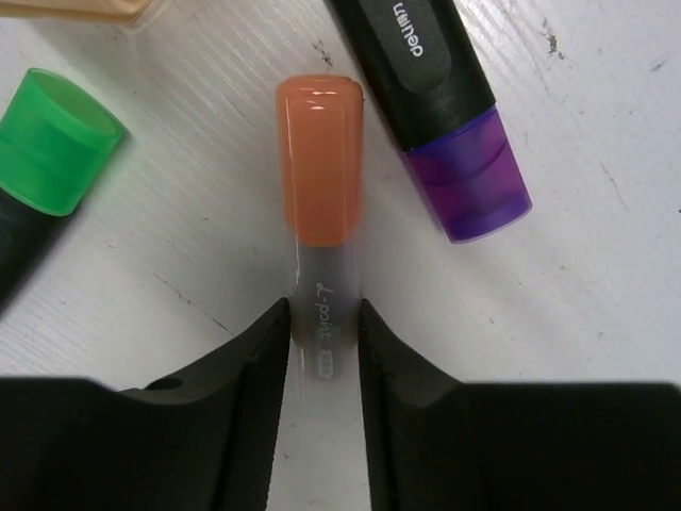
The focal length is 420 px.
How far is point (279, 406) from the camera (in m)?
0.12
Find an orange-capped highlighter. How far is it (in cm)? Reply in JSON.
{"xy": [320, 109], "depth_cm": 10.1}
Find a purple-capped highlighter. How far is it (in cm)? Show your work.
Location: (412, 47)
Endpoints: (389, 126), (486, 79)
Span in pixels = √((486 − 389)² + (126 − 79)²) = 108 px
Real span ≈ 2.7 cm
Distance from the camera = focal length × real span ÷ span in pixels = 420 × 2.7 ÷ 108 = 10.5 cm
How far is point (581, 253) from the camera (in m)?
0.14
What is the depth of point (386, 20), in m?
0.10
